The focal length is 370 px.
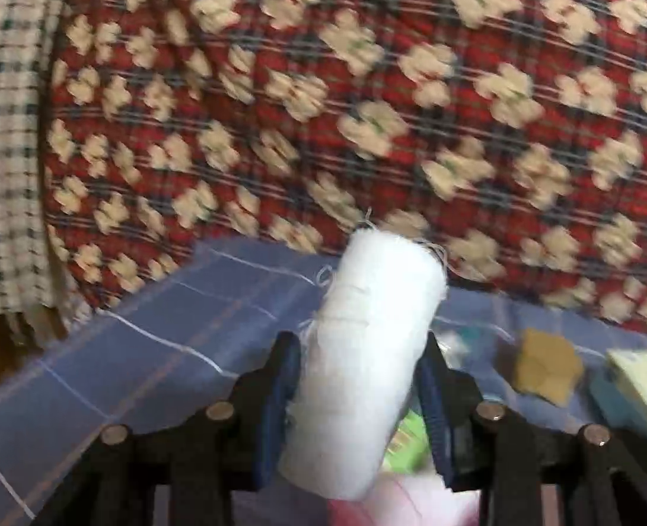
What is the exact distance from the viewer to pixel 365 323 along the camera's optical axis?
0.101 meters

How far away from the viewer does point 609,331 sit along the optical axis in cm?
37.4

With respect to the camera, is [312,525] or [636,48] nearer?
[312,525]

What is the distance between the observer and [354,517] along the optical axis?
0.427 feet

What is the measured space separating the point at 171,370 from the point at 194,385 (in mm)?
24

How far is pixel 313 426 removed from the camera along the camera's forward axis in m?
0.098

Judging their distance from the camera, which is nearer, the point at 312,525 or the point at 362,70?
the point at 312,525

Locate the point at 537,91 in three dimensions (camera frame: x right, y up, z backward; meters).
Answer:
(0.236, 0.192, -0.321)

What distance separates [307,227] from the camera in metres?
0.508

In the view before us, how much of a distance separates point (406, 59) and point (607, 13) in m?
0.274

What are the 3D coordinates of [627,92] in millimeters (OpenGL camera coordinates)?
(355, 201, -278)

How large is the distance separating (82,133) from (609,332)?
3.039 ft

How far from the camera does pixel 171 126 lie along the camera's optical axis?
0.522 meters

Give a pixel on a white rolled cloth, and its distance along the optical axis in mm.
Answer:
(382, 295), 103 mm

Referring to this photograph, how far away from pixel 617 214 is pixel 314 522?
0.462 meters

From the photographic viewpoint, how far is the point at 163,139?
53.0 centimetres

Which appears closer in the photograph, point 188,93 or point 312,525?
point 312,525

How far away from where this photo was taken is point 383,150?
40.5 cm

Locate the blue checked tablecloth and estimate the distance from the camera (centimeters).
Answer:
[127,367], 24.5 centimeters
